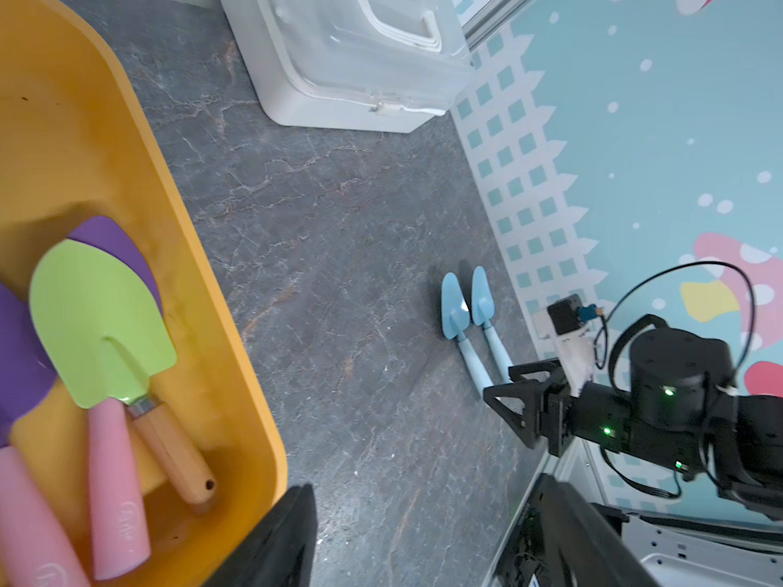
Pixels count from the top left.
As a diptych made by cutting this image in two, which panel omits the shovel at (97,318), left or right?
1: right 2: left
1: right
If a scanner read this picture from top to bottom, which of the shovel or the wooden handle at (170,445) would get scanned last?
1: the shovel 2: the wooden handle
2: the wooden handle
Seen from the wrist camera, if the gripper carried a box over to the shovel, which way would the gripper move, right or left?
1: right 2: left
2: left
